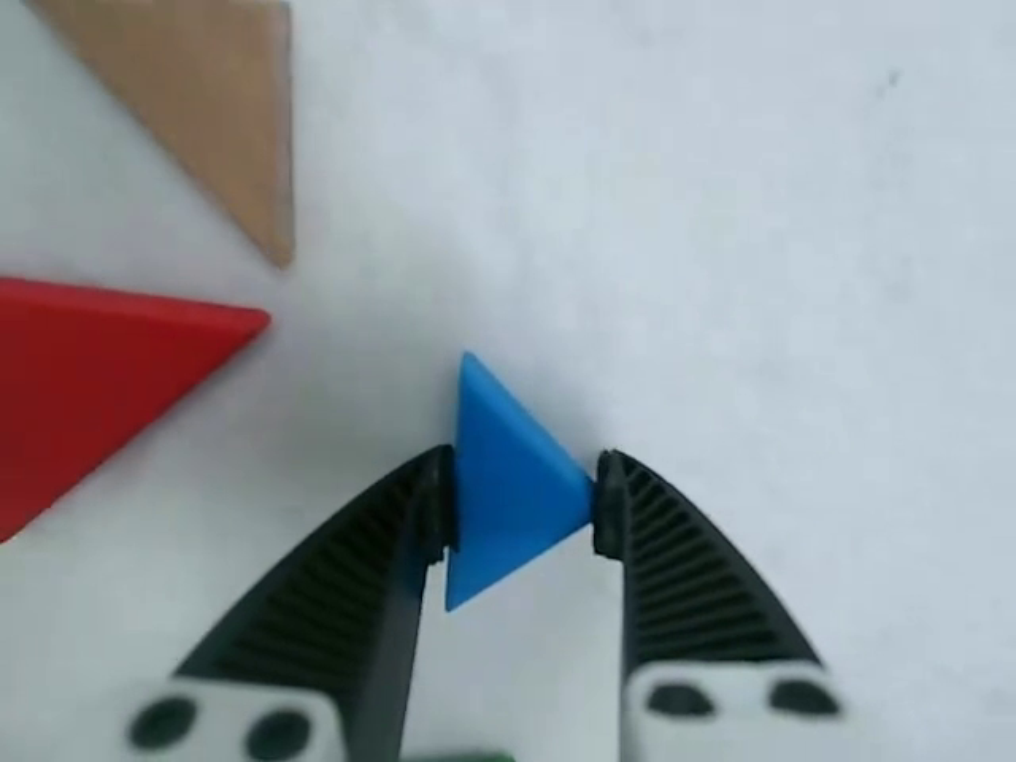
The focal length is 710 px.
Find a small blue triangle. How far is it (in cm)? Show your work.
Position in the image: (505, 497)
Opposite edges: (454, 481), (593, 489)
Span in the image = √((593 − 454)² + (489 − 481)²) = 139 px
Actual span ≈ 2.3 cm
Depth = focal length × actual span ÷ span in the image = 710 × 2.3 ÷ 139 = 11.7 cm
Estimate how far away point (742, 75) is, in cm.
9.2
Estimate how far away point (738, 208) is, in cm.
9.9
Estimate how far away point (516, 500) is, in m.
0.116
